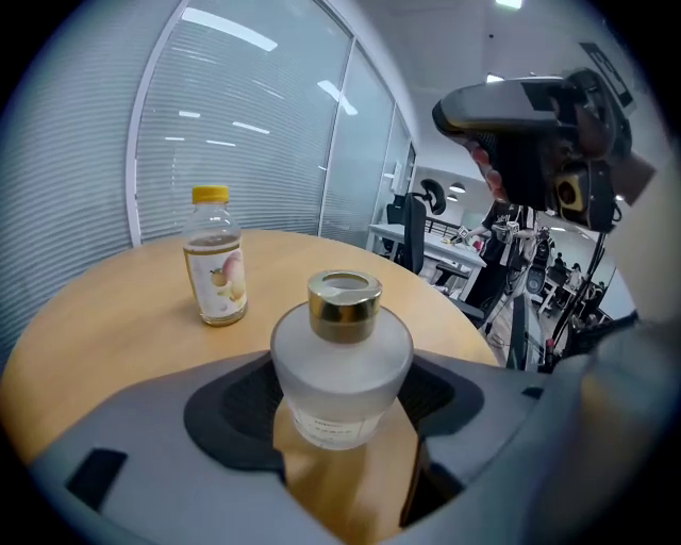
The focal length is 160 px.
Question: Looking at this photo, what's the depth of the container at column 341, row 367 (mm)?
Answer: Approximately 52 mm.

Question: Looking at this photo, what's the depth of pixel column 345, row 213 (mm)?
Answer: Approximately 1482 mm.

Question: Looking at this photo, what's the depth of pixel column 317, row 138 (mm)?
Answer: Approximately 866 mm.

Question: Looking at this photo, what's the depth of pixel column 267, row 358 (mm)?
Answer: Approximately 70 mm.

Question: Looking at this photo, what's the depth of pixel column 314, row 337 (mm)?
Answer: Approximately 62 mm.

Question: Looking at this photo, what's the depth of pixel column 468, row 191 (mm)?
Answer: Approximately 3338 mm.

